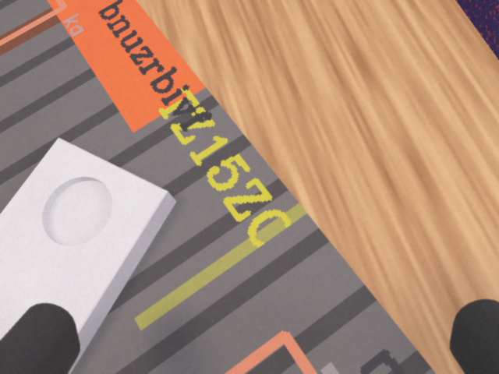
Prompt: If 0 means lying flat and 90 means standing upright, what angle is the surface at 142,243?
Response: 90 degrees

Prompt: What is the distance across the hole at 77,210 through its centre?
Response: 3 cm

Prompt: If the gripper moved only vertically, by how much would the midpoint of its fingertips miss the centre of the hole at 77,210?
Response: 8 cm

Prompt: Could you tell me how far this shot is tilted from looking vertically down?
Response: 23 degrees

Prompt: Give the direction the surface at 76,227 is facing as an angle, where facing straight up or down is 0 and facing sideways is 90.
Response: 0 degrees

